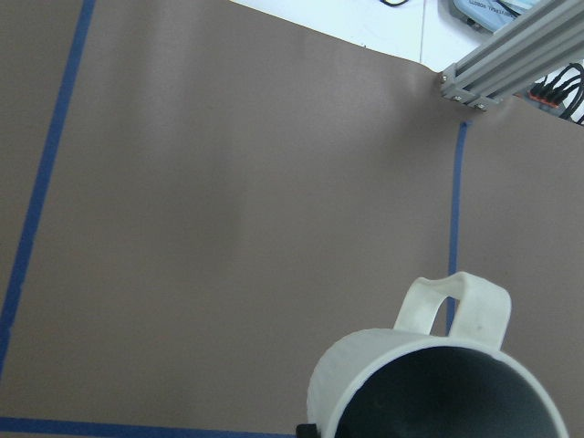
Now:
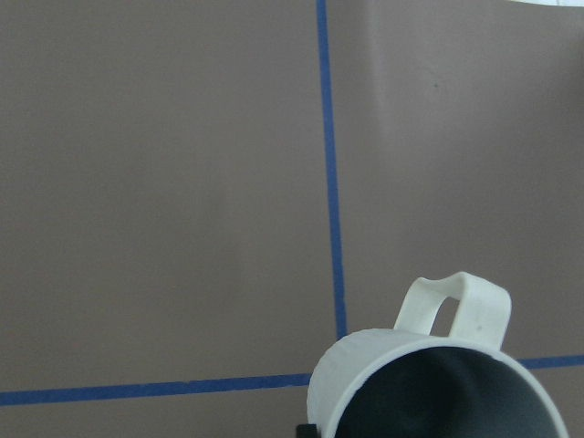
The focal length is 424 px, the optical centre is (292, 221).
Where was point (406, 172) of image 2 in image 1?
[138, 197]
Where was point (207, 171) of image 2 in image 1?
out of view
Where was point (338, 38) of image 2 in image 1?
[101, 32]
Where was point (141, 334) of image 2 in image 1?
out of view
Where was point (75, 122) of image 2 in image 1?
out of view
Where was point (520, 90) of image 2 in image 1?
[307, 134]
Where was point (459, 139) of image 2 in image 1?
[217, 172]
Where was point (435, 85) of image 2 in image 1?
[206, 108]
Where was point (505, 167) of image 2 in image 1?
[263, 213]
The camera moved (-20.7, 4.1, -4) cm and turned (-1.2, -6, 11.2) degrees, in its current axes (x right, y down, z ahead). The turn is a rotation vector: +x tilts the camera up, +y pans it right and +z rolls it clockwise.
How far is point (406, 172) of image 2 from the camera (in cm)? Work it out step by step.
Match in image 1: (138, 197)
Lens distortion: small
With the camera's turn undone = (138, 197) rotated by (1.2, 6, -11.2) degrees = (184, 214)
Disparity in x = 184 - 406 = -222 px
Pixels from centre = 184 - 292 = -108 px
Depth = (focal length × move right - pixels from centre × move ahead) / disparity = (424 × (-20.7) - (-108) × (-4)) / (-222) = (-8776.8 - 432) / (-222) = -9208.8 / (-222) = 41.5 cm
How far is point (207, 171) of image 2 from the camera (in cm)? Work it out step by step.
Match in image 1: out of view, so can't triangulate
Depth by eye ≈ 38.0 cm
